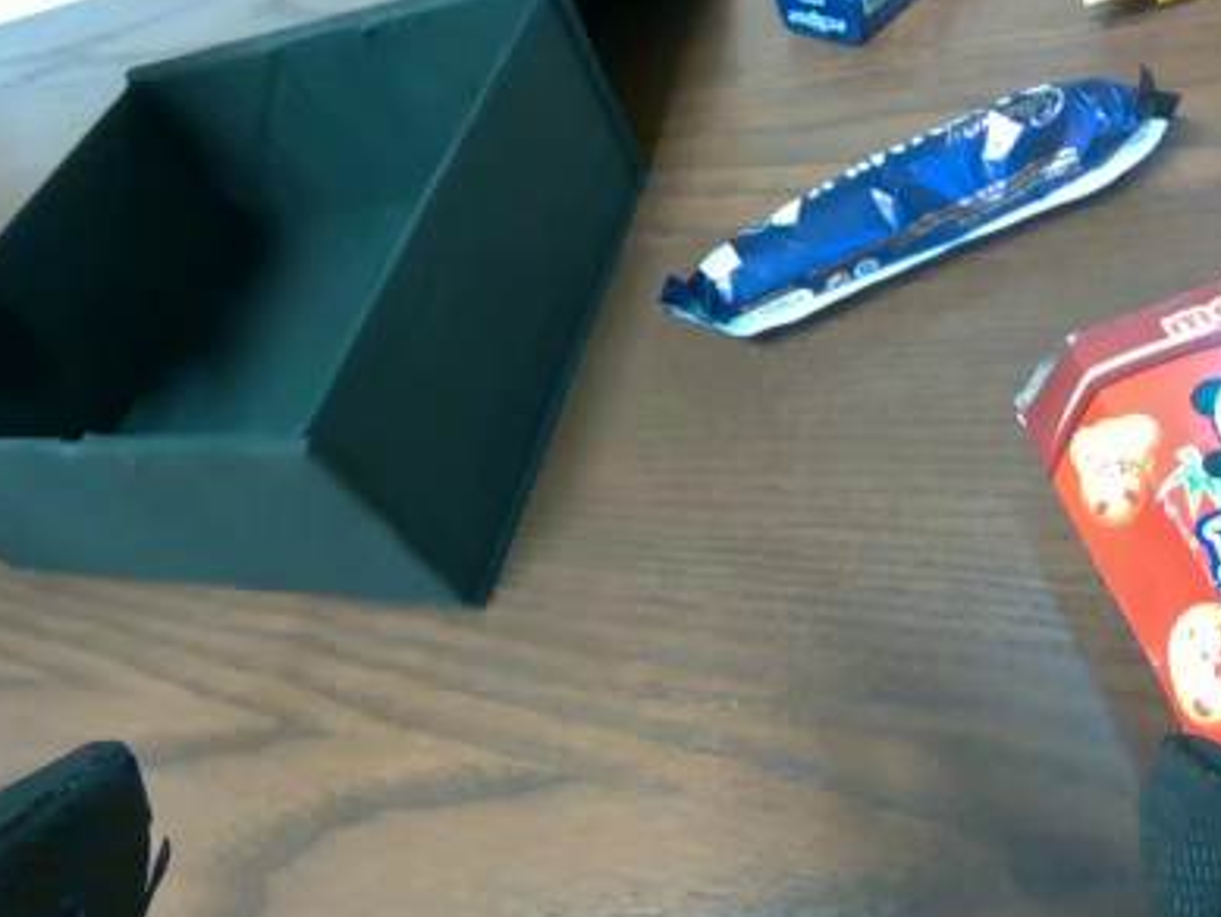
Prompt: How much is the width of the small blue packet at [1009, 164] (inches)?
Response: 1.3

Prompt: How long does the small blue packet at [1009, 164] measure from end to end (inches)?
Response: 5.8

